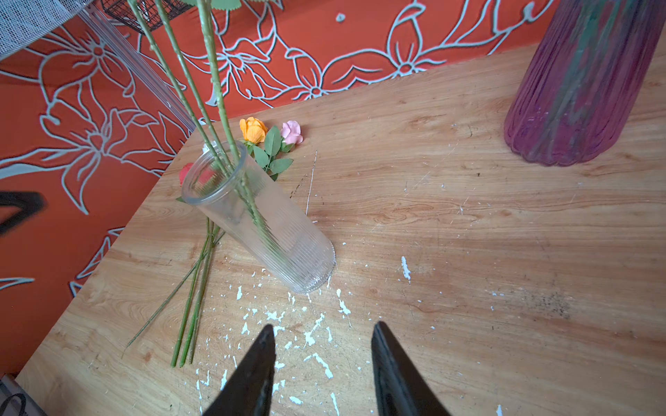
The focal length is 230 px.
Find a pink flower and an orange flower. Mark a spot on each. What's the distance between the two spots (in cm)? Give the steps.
Pink flower: pixel (290, 132), depth ~ 48.8 cm
Orange flower: pixel (253, 127), depth ~ 55.7 cm
Offset in the image plane ~ 10.2 cm
Depth offset = 55.7 - 48.8 = 6.9 cm
Straight-line distance = sqrt(offset in the image plane**2 + depth offset**2) = sqrt(10.2**2 + 6.9**2) = 12.3 cm
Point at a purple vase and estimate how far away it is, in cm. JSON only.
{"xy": [577, 94], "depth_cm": 23.0}
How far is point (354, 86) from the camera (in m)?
0.59
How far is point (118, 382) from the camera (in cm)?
36.4
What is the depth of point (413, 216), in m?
0.33
